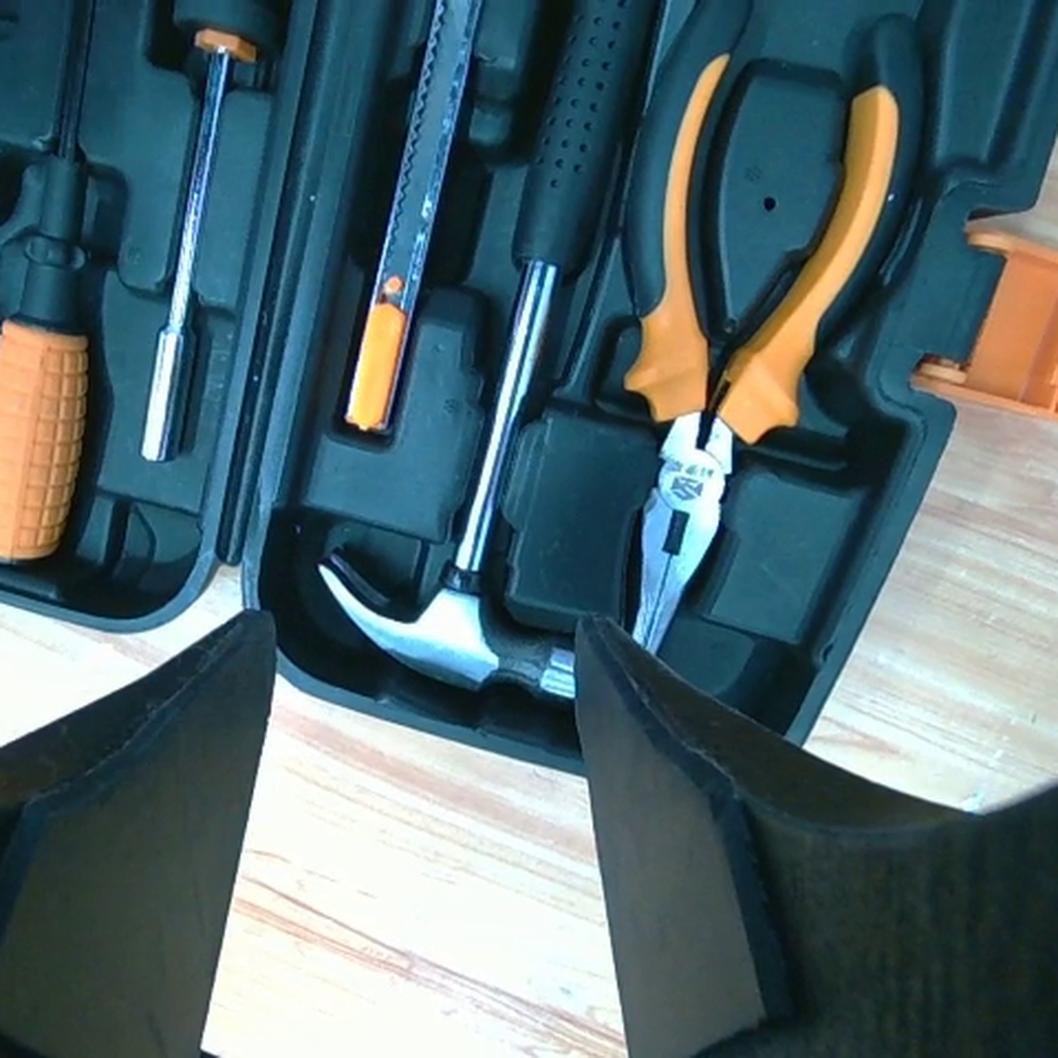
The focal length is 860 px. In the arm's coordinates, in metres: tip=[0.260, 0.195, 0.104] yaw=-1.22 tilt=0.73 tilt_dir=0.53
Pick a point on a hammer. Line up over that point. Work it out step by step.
Hammer: at (457, 644)
Where the gripper would land: (473, 560)
Error right in the image: about -0.004 m
Error up in the image: about -0.022 m
Image right, in the arm's axes = (cos(yaw), sin(yaw)) = (cos(-1.22), sin(-1.22)) = (0.344, -0.939)
Image up, in the arm's axes = (-sin(yaw), cos(yaw)) = (0.939, 0.344)
Move = error right * image right + error up * image up = -0.004 * (0.344, -0.939) + (-0.022) * (0.939, 0.344) = (-0.022, -0.004) m
Goal = tip + move = (0.260, 0.195) + (-0.022, -0.004) = (0.238, 0.191) m
Length of the move = sqrt((-0.022)^2 + (-0.004)^2) = 0.022 m
Lined up already (within 0.02 m)? 0.022 >= 0.02, so no
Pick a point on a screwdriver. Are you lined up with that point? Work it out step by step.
Screwdriver: at (232, 31)
Where the gripper would land: (473, 560)
Error right in the image: about -0.057 m
Error up in the image: about 0.124 m
Image right, in the arm's axes = (cos(yaw), sin(yaw)) = (cos(-1.22), sin(-1.22)) = (0.344, -0.939)
Image up, in the arm's axes = (-sin(yaw), cos(yaw)) = (0.939, 0.344)
Move = error right * image right + error up * image up = -0.057 * (0.344, -0.939) + 0.124 * (0.939, 0.344) = (0.097, 0.096) m
Goal = tip + move = (0.260, 0.195) + (0.097, 0.096) = (0.357, 0.291) m
Length of the move = sqrt(0.097^2 + 0.096^2) = 0.136 m
Lined up (within 0.02 m)? 0.136 >= 0.02, so no
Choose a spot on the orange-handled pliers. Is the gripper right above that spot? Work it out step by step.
Orange-handled pliers: at (752, 402)
Where the gripper would land: (473, 560)
Error right in the image: about 0.063 m
Error up in the image: about 0.040 m
Image right, in the arm's axes = (cos(yaw), sin(yaw)) = (cos(-1.22), sin(-1.22)) = (0.344, -0.939)
Image up, in the arm's axes = (-sin(yaw), cos(yaw)) = (0.939, 0.344)
Move = error right * image right + error up * image up = 0.063 * (0.344, -0.939) + 0.040 * (0.939, 0.344) = (0.059, -0.045) m
Goal = tip + move = (0.260, 0.195) + (0.059, -0.045) = (0.319, 0.150) m
Length of the move = sqrt(0.059^2 + (-0.045)^2) = 0.074 m
Lined up (within 0.02 m)? 0.074 >= 0.02, so no
